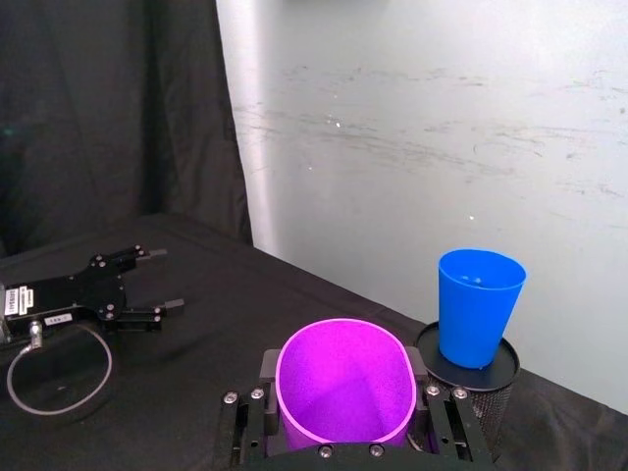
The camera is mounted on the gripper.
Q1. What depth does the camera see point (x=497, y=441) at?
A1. 33.4 cm or so.

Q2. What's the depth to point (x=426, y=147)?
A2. The depth is 73.9 cm.

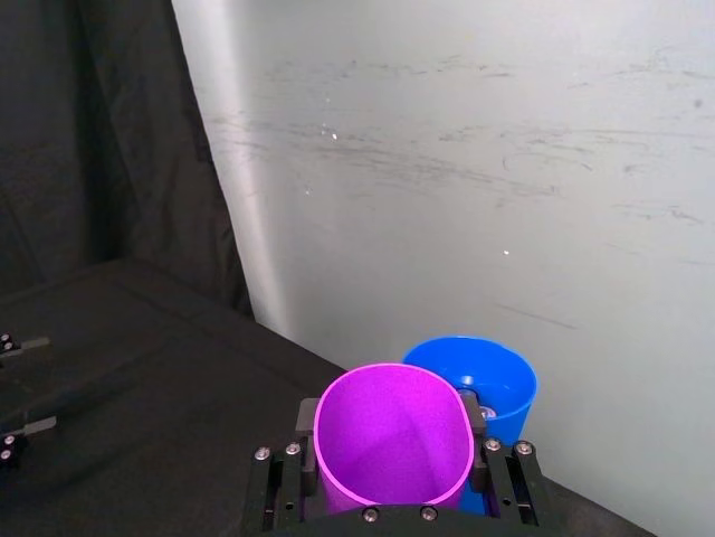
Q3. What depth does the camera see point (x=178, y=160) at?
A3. 84.8 cm or so.

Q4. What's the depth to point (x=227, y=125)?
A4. The depth is 94.2 cm.

